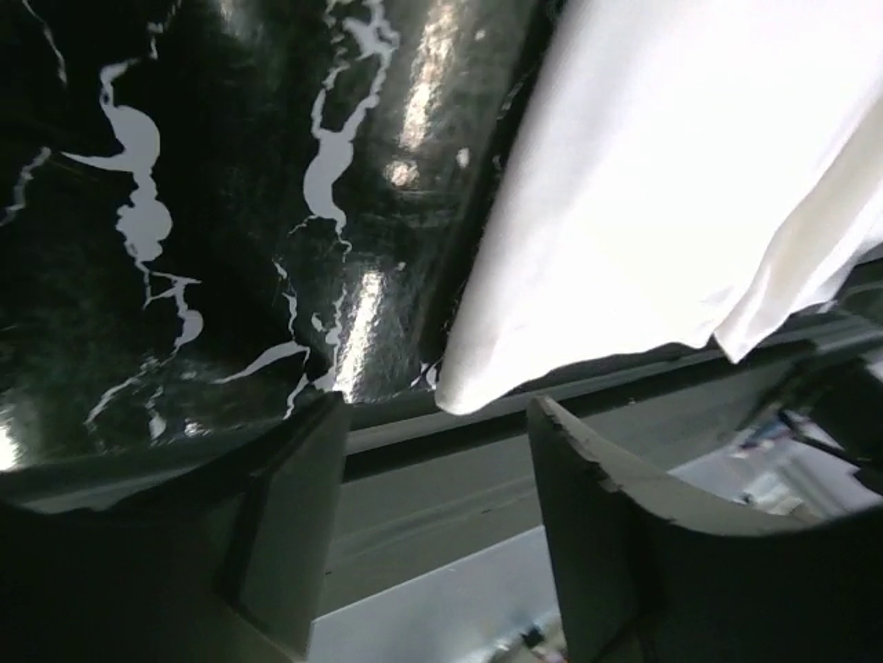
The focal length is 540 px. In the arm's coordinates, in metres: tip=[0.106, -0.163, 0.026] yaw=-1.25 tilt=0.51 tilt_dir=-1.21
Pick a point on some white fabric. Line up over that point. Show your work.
White fabric: pixel (651, 224)
Going straight down, the gripper lands at: (406, 358)
Error right in the picture ≈ 0.079 m
Error up in the picture ≈ 0.026 m
Picture right, in the arm's axes = (cos(yaw), sin(yaw)) = (cos(-1.25), sin(-1.25)) = (0.315, -0.949)
Picture up, in the arm's axes = (-sin(yaw), cos(yaw)) = (0.949, 0.315)
Move = error right × picture right + error up × picture up = 0.079 × (0.315, -0.949) + 0.026 × (0.949, 0.315) = (0.050, -0.067) m
Target = tip + move = (0.106, -0.163) + (0.050, -0.067) = (0.156, -0.230) m
Distance to move = √(0.050² + (-0.067)²) = 0.084 m
Lined up to begin with (within 0.02 m)? 0.084 ≥ 0.02, so no
